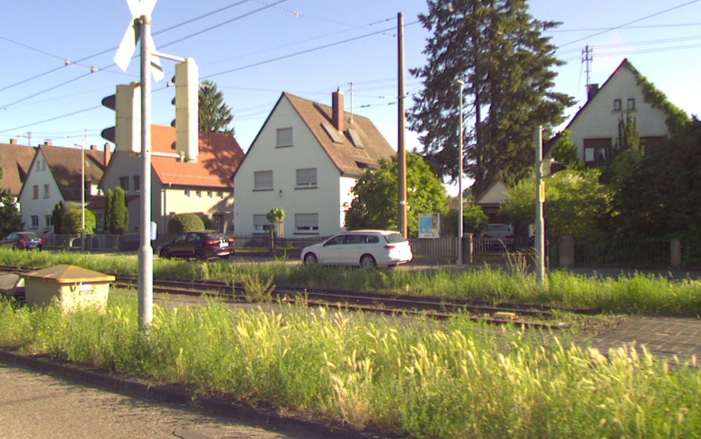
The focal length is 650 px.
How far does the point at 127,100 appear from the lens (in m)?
7.05

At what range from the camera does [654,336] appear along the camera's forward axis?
8950 millimetres

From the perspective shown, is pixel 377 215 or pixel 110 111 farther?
pixel 377 215

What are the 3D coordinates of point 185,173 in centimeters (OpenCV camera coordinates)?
(-1297, -352, 4981)

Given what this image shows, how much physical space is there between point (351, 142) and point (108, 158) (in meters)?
30.2

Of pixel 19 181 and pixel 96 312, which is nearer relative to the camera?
pixel 96 312

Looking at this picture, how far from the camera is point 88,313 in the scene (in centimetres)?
825

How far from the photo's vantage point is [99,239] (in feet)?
138

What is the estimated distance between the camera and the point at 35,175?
5914 cm

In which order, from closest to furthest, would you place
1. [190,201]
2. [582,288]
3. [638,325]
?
1. [638,325]
2. [582,288]
3. [190,201]

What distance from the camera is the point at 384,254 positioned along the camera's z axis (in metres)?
24.0

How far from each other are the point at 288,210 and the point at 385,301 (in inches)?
1071

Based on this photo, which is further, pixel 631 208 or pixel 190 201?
pixel 190 201

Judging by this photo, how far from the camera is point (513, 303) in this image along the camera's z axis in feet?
42.4

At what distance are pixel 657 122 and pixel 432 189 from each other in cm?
1259

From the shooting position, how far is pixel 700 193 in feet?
69.1

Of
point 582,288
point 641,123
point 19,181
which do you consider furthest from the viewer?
point 19,181

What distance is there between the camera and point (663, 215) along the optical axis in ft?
72.1

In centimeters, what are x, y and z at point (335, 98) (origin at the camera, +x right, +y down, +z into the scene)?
(-106, -794, 4348)

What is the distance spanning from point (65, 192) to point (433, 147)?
3363cm

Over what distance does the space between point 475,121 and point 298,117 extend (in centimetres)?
2358

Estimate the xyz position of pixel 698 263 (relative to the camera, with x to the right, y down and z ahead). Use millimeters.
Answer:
(11339, 1384, 22380)

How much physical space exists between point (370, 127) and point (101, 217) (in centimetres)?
2229
